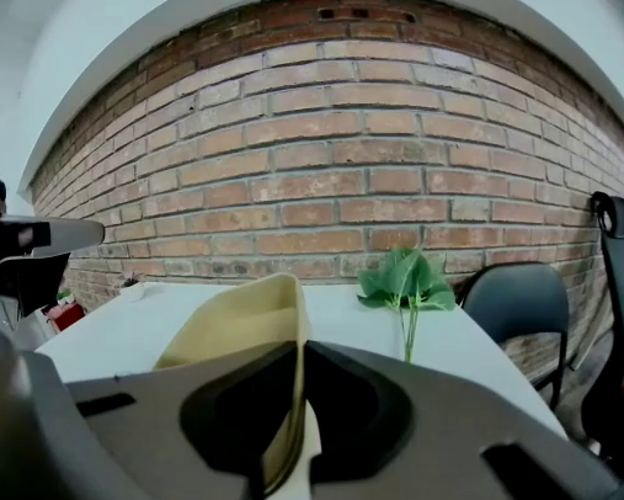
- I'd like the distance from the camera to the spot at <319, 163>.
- 340 millimetres
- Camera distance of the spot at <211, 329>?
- 156 millimetres
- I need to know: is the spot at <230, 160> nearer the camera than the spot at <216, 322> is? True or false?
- false
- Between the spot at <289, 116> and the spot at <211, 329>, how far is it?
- 381 millimetres
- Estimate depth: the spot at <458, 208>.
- 336 millimetres
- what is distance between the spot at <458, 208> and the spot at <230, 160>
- 493 millimetres
